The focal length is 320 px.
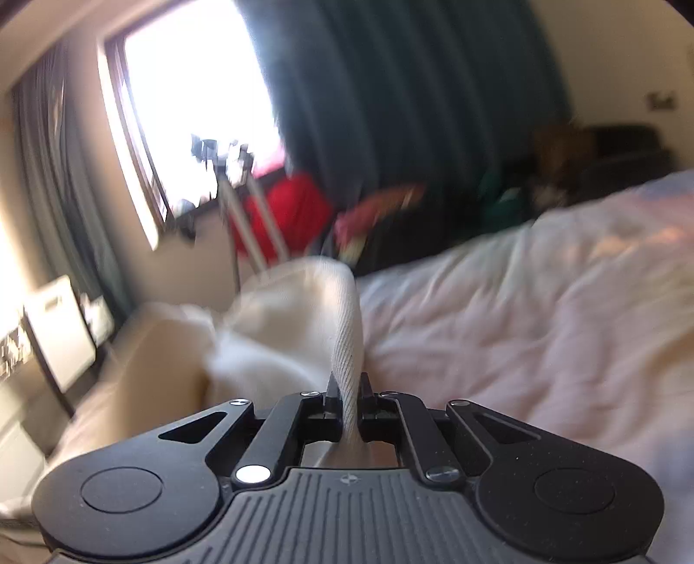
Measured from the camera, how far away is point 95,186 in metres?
1.226

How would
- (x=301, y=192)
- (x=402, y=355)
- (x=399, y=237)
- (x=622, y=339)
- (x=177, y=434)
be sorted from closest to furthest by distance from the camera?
(x=177, y=434) → (x=622, y=339) → (x=402, y=355) → (x=399, y=237) → (x=301, y=192)

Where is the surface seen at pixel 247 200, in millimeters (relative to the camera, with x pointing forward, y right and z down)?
(1033, -351, -352)

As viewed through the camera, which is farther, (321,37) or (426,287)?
(321,37)

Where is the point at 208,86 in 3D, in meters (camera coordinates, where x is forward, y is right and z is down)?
(1.240, -0.709, -1.083)

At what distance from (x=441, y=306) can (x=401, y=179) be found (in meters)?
1.175

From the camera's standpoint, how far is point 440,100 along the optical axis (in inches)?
48.45

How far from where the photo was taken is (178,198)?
1443 millimetres

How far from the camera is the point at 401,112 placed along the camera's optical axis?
4.073 feet

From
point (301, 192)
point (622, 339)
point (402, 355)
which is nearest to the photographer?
point (622, 339)

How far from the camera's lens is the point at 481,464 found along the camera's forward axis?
6.8 cm

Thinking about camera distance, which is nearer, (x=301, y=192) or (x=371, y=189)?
(x=301, y=192)

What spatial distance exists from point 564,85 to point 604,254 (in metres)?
1.782

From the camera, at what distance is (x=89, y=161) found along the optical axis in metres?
1.178

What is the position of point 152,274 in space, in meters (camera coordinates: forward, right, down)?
(1.423, -1.010, -0.145)

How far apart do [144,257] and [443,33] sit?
6.089 ft

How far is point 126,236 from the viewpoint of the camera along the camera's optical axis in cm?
135.0

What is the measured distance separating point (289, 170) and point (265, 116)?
1.189ft

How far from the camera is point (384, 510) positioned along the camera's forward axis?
52 mm

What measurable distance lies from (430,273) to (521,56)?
169.6 centimetres

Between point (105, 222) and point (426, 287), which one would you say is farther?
point (105, 222)

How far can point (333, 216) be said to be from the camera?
45.27 inches

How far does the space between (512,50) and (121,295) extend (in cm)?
240.6
